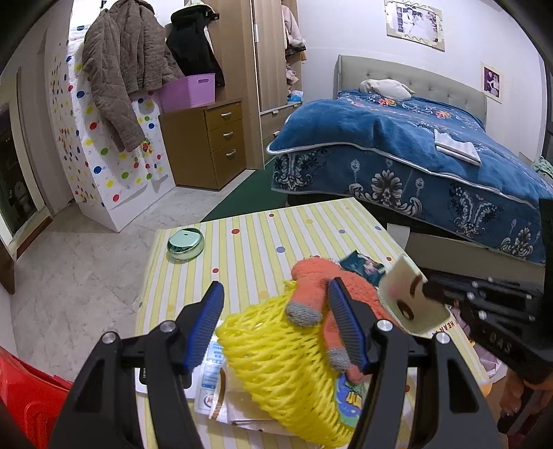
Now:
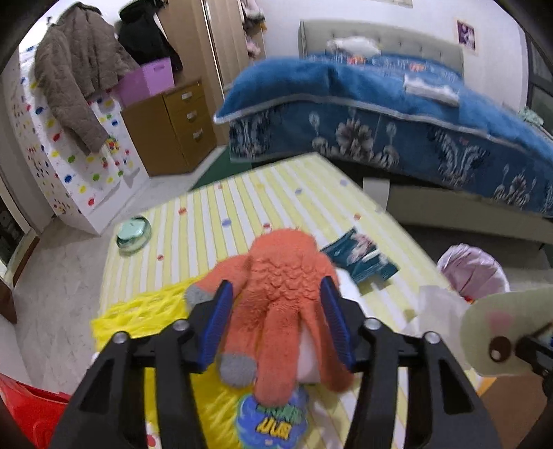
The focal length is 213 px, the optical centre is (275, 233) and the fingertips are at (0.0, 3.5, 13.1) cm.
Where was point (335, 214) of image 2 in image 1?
[371, 254]
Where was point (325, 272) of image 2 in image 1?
[375, 299]
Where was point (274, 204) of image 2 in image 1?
[322, 239]
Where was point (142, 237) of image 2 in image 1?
[196, 248]
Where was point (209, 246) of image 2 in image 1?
[266, 268]
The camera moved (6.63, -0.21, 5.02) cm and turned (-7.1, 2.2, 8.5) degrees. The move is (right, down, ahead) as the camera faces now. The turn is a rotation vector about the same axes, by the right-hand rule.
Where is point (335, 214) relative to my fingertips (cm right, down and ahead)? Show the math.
Match in image 1: (371, 254)
Lens distortion: too large to triangulate
Estimated depth ≈ 28.6 cm
Right of the camera ≈ 8.2 cm
Down from the camera ≈ -2.6 cm
Offset = (right, down, depth) - fingertips = (8.2, -2.6, 28.6) - (0.0, 3.5, 13.1) = (8.2, -6.1, 15.5) cm
Would closing now pinch that exact spot? no
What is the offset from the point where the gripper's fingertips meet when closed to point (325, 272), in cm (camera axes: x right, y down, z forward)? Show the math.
Match in image 1: (375, 299)
Lens distortion: too large to triangulate
Estimated depth ≈ 14.0 cm
Right of the camera = (x - centre x) * depth / focal length = (325 - 275) * 14.0 / 213 = 3.3 cm
Down from the camera = (y - centre y) * depth / focal length = (272 - 233) * 14.0 / 213 = 2.6 cm
Offset = (right, down, depth) - fingertips = (3.3, 2.6, 14.0) - (0.0, 3.5, 13.1) = (3.3, -0.9, 0.9) cm
Would closing now pinch that exact spot? maybe
